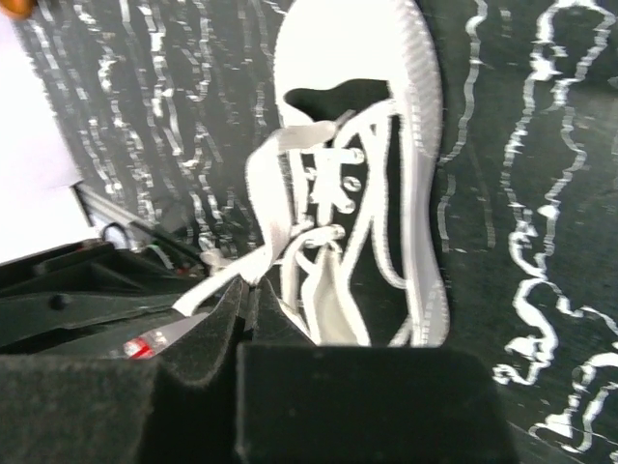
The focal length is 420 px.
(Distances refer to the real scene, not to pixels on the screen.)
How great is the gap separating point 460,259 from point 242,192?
0.207 metres

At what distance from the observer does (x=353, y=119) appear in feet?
0.684

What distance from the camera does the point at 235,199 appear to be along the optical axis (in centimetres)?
40.8

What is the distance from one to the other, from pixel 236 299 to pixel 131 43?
37.5 centimetres

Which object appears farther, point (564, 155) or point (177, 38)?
point (177, 38)

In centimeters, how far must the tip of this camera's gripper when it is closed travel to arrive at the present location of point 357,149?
10.1

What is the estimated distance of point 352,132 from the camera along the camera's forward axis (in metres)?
0.211

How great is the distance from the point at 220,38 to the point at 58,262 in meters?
0.198

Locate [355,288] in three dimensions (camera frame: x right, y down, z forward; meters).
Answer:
(0.026, 0.033, 0.245)

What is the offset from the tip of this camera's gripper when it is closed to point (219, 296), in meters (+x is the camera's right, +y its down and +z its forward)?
(-0.027, 0.015, 0.073)

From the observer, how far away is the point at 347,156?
219mm

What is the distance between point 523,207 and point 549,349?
0.309 feet

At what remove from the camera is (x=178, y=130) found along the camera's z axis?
41.5 centimetres

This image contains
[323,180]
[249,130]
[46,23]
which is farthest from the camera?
[46,23]

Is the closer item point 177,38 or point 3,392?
point 3,392

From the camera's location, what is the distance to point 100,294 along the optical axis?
0.207 metres

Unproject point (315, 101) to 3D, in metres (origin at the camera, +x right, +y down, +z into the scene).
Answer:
(0.003, -0.070, 0.226)

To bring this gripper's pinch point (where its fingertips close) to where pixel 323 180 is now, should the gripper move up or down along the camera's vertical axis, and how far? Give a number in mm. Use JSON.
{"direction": "up", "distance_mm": 48}

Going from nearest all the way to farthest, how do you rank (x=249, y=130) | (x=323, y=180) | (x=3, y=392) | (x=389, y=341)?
(x=3, y=392), (x=323, y=180), (x=389, y=341), (x=249, y=130)

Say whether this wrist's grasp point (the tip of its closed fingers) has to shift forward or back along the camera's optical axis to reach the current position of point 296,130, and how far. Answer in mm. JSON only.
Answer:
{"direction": "forward", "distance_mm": 61}

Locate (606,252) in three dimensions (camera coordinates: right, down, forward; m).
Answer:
(0.142, 0.010, 0.211)

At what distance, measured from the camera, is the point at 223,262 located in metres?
0.497

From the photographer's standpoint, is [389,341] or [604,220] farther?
[389,341]

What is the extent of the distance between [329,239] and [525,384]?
16.6 cm

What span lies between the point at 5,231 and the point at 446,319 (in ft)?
2.439

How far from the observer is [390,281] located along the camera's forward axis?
0.241 m

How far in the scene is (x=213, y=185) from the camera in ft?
1.385
